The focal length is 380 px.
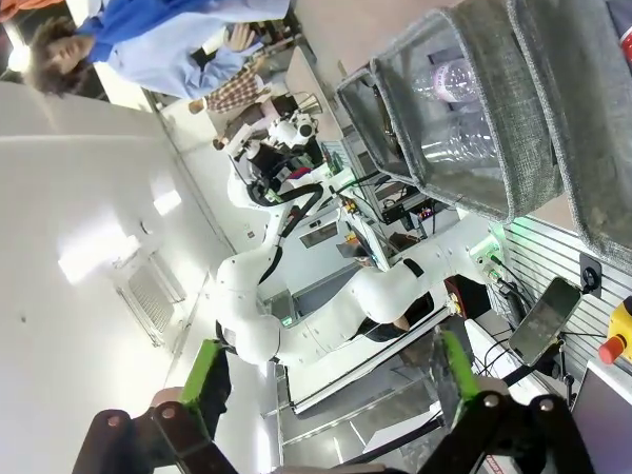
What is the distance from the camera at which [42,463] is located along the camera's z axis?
1.138 metres

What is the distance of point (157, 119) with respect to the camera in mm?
5058

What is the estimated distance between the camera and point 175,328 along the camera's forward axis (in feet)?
9.504

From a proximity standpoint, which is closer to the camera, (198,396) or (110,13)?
(198,396)

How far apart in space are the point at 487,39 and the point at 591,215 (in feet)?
0.578

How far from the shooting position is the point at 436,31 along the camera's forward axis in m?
0.418

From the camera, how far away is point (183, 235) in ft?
13.340

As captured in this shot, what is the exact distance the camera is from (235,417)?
3.076m

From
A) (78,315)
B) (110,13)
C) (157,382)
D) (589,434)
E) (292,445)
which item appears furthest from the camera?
(292,445)

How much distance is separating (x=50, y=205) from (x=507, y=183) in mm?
2600

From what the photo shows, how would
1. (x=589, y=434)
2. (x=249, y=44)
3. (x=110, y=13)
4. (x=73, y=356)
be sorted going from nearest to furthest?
1. (x=589, y=434)
2. (x=110, y=13)
3. (x=249, y=44)
4. (x=73, y=356)

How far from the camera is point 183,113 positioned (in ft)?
16.953

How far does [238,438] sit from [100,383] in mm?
1543

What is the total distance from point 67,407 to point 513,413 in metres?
2.066

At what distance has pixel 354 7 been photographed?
0.672 metres

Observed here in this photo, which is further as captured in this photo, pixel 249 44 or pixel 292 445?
pixel 292 445

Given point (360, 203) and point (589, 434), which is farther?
point (360, 203)

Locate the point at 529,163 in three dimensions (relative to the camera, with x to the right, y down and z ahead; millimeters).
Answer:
(193, -67, 303)

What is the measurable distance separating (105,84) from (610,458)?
5.778 metres

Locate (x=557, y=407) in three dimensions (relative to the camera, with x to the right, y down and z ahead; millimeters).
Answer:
(68, 48, 84)

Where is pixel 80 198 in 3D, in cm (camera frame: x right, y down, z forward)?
(-174.9, -29.0, 244.5)

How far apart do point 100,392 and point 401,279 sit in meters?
1.816

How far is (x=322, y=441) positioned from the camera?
137.57 inches
